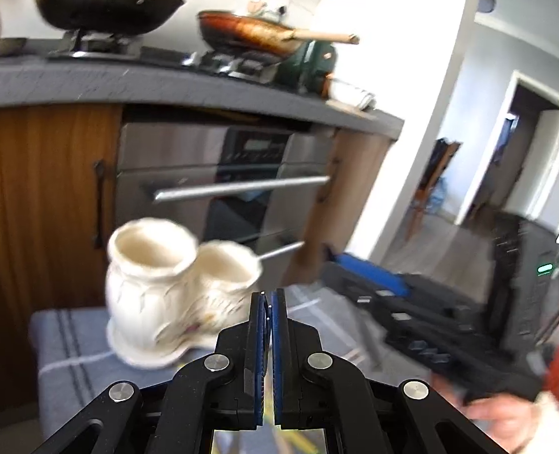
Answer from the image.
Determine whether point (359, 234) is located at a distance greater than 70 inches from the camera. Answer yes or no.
no
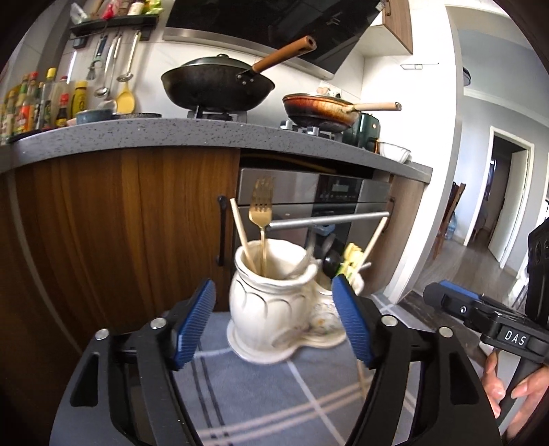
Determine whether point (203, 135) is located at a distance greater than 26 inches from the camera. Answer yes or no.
no
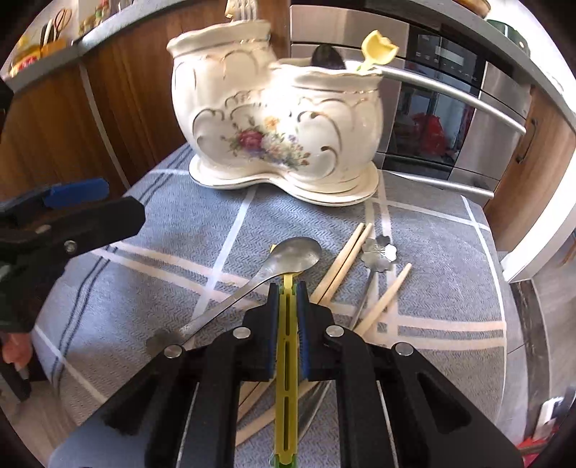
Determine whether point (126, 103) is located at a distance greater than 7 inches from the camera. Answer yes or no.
yes
